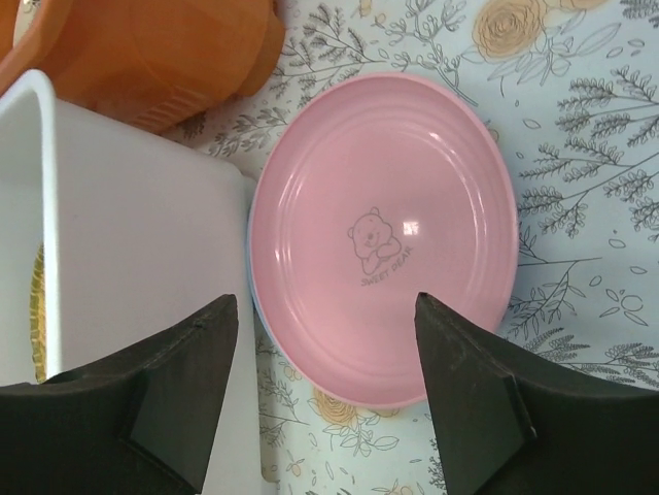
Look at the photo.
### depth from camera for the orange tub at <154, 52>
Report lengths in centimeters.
26.7

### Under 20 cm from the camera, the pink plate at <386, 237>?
no

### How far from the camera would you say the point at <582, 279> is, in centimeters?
20.4

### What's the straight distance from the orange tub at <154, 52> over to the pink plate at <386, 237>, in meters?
0.197

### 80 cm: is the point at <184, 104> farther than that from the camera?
no

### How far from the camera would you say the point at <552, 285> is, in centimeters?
21.2

